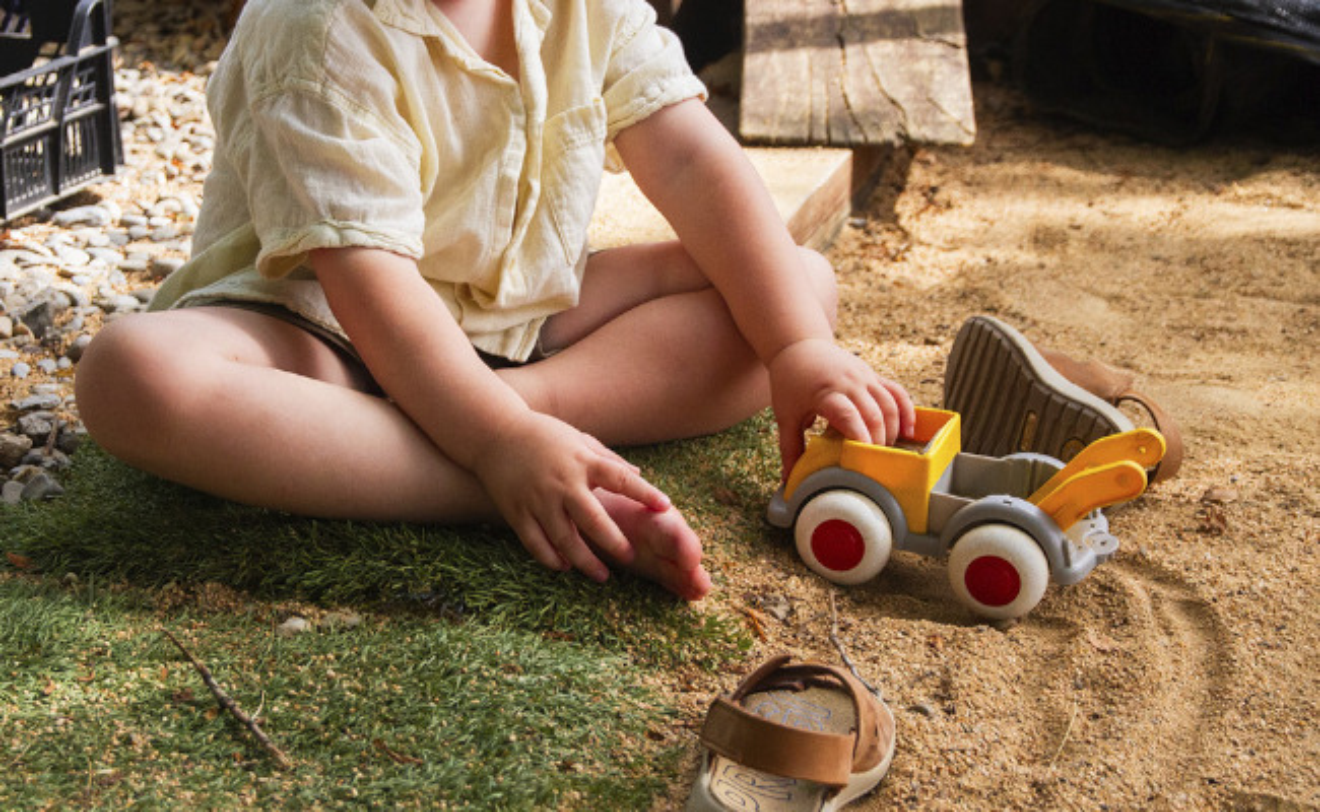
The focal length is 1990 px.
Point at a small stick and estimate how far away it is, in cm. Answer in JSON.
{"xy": [232, 705], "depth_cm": 98.0}
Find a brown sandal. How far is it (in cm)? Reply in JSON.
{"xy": [1040, 398], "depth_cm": 124.9}
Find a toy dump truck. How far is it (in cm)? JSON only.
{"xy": [961, 510], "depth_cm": 113.2}
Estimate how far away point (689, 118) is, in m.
1.286
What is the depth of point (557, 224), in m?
1.244
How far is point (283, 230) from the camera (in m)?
1.109
